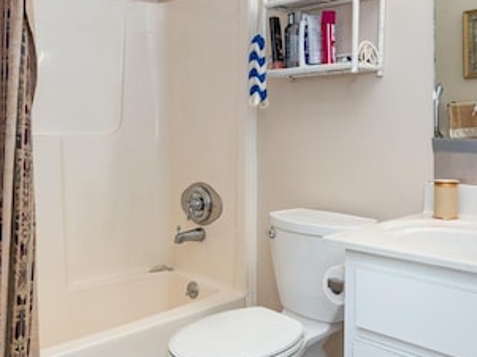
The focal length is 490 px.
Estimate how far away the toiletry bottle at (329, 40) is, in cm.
177.2
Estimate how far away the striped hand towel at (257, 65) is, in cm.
198.1
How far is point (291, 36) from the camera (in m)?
1.877
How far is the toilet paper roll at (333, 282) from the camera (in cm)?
159.8
